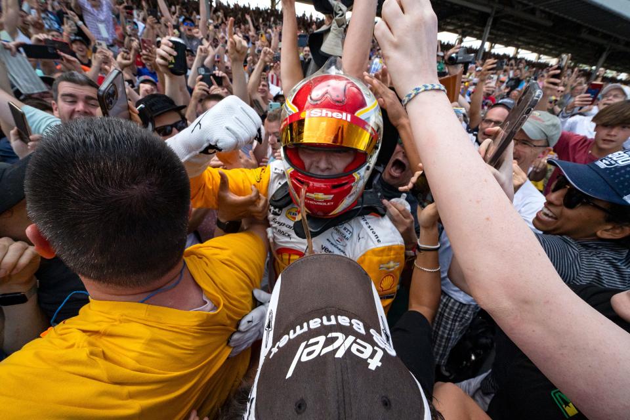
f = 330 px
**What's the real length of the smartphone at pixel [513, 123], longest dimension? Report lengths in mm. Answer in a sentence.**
Judging from the image, the smartphone at pixel [513, 123] is about 128 millimetres long.

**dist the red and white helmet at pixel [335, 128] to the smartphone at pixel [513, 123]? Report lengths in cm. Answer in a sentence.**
The Euclidean distance from the red and white helmet at pixel [335, 128] to the smartphone at pixel [513, 123] measures 28 centimetres.

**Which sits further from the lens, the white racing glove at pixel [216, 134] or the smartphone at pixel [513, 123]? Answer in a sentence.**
Comparing the smartphone at pixel [513, 123] with the white racing glove at pixel [216, 134], the object at greater depth is the white racing glove.

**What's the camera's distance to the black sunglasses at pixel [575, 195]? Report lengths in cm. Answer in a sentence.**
The black sunglasses at pixel [575, 195] lies at roughly 62 centimetres from the camera.

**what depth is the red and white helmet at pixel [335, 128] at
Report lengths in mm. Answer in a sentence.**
The estimated depth of the red and white helmet at pixel [335, 128] from the camera is 599 millimetres.

